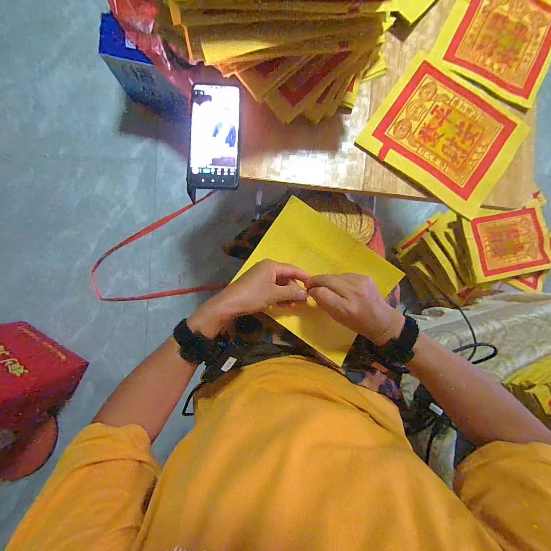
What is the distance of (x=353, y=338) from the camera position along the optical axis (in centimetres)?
40.3

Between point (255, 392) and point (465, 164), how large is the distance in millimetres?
467

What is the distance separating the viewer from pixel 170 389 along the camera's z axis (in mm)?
317

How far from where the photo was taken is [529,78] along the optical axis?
403 millimetres

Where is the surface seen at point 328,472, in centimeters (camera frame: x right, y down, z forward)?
(5.1, 19.0, 24.2)

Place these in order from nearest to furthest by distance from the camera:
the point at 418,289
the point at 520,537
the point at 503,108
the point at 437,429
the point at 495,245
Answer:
the point at 520,537, the point at 503,108, the point at 437,429, the point at 495,245, the point at 418,289

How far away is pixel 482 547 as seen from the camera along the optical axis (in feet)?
0.661

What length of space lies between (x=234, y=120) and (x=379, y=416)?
479 mm

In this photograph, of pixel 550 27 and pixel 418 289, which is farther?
pixel 418 289

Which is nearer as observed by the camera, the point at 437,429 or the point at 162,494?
the point at 162,494

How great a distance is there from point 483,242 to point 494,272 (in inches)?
3.26

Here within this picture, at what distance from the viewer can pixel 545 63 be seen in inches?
16.09

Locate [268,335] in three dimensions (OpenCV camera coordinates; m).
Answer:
(-0.012, 0.100, 0.418)

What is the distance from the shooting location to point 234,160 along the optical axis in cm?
38.0

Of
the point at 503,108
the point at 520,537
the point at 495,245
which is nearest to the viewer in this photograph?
the point at 520,537

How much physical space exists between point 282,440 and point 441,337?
1.323 ft

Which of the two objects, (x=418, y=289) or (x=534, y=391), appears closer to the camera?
(x=534, y=391)

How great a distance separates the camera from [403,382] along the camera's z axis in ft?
1.628

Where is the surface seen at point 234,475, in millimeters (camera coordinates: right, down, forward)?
(-37, 183, 230)

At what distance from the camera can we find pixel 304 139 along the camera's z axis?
0.396 metres

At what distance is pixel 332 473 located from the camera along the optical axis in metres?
0.242

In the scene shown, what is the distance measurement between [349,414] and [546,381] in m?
0.361

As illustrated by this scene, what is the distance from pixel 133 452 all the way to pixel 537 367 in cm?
67.0
